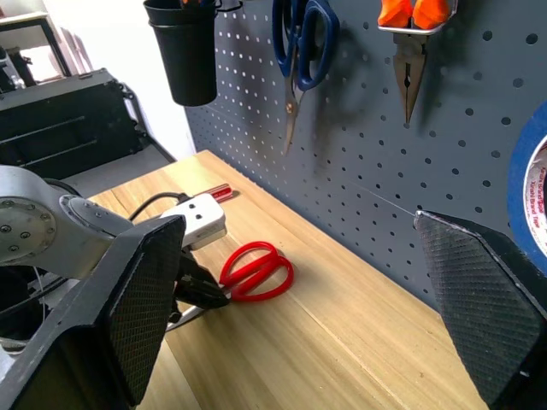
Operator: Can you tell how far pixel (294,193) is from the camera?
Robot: 54 centimeters
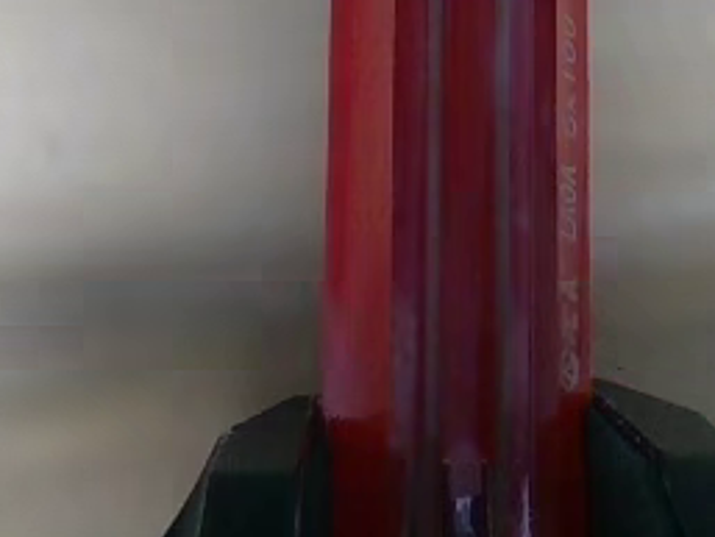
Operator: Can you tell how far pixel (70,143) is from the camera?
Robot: 11 centimeters
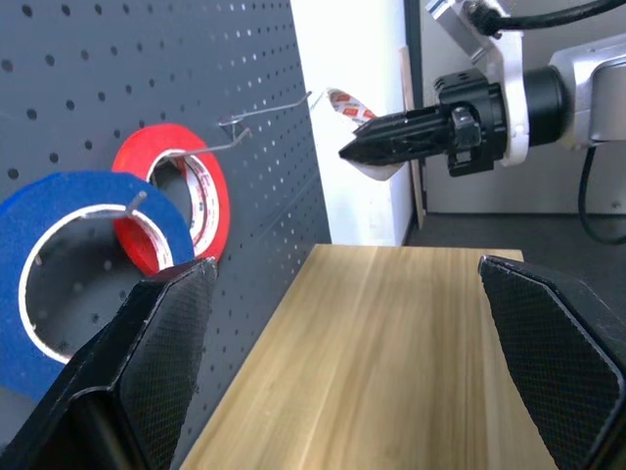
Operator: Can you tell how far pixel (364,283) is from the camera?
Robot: 50 centimeters
